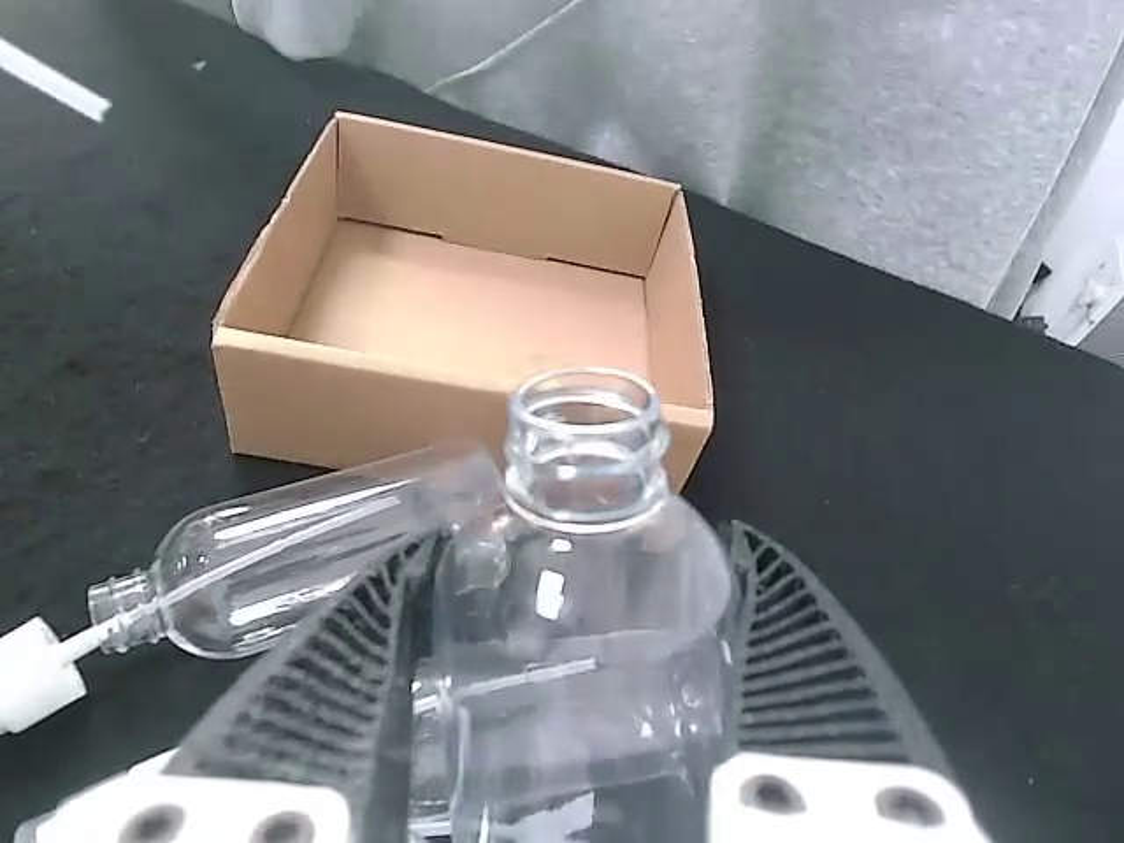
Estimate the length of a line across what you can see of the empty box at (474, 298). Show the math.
True span ≈ 15.6 cm
Edge pixels: (233, 283), (701, 313)
Apparent span = √((701 - 233)² + (313 - 283)²) = 469 px
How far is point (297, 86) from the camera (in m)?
0.426
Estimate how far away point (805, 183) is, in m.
0.418
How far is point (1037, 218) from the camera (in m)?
0.410
